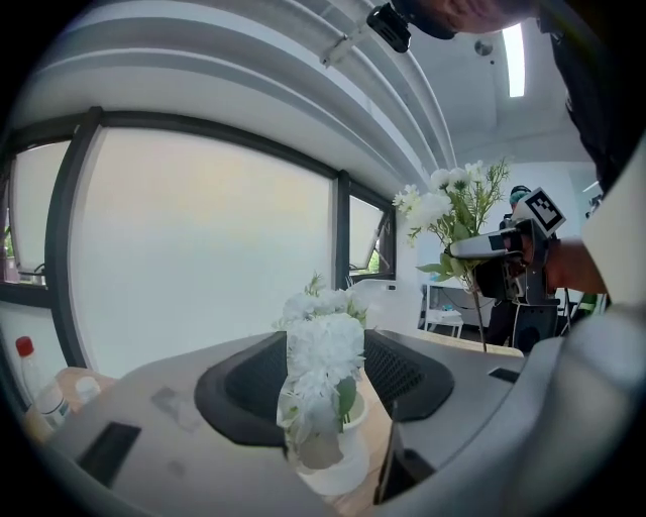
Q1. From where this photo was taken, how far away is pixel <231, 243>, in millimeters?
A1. 687

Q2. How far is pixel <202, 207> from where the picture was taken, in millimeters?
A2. 583

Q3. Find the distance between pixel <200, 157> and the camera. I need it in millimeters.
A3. 539

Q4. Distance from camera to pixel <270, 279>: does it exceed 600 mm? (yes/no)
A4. yes

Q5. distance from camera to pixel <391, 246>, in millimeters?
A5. 1642

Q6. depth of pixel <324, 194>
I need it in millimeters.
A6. 1074

